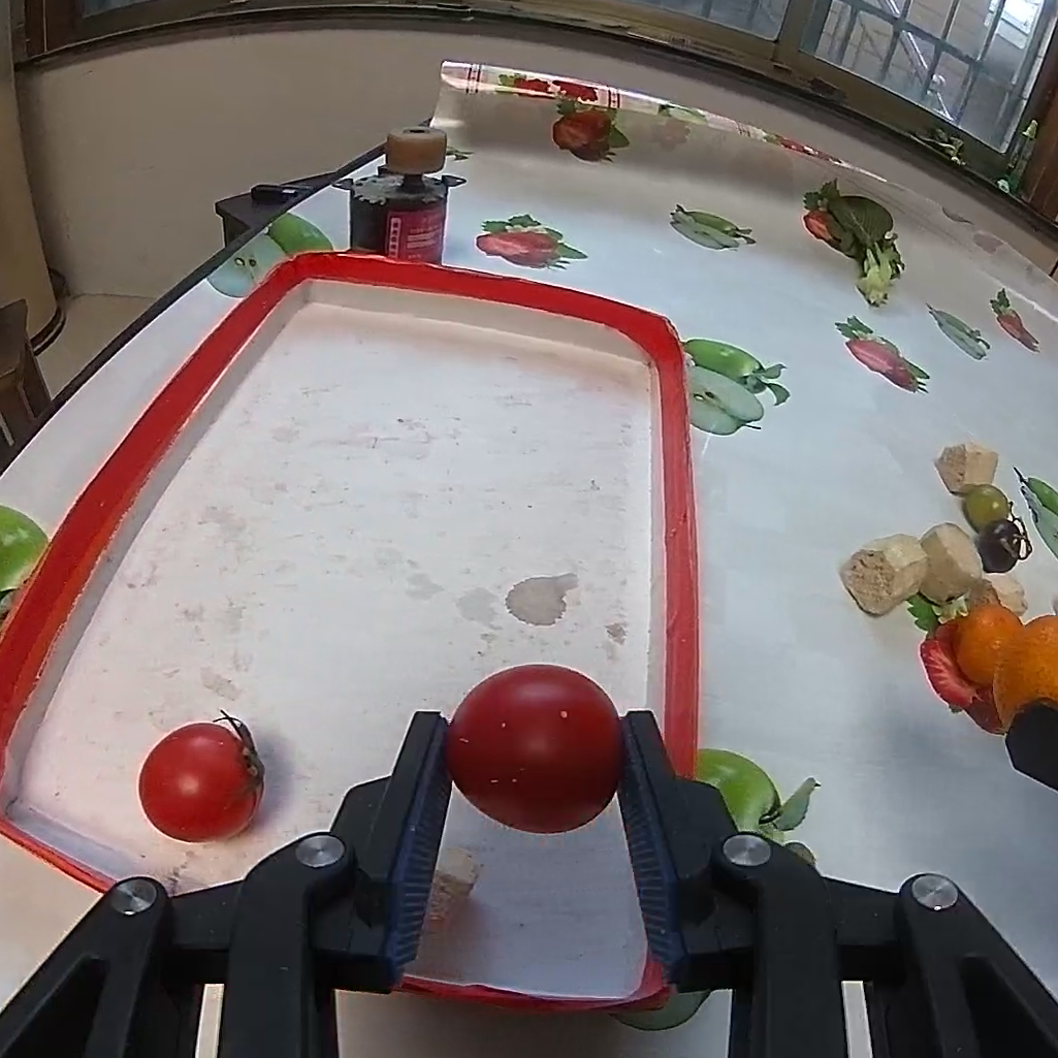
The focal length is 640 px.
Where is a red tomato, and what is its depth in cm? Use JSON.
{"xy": [537, 735], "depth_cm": 10.6}
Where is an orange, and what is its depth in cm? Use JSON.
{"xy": [989, 628], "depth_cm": 21.6}
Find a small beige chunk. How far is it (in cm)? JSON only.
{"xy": [880, 576], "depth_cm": 23.4}
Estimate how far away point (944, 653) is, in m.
0.24
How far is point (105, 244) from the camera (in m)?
1.43
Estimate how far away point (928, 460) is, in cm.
32.6
